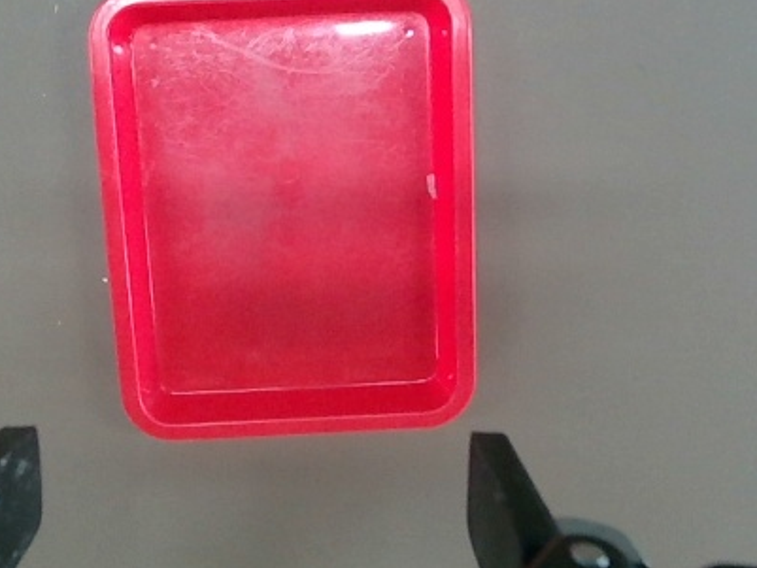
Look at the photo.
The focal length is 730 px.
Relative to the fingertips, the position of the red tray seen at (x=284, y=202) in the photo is higher.
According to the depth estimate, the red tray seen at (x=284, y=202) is 555 mm from the camera.
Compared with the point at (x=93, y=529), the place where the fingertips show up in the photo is higher.
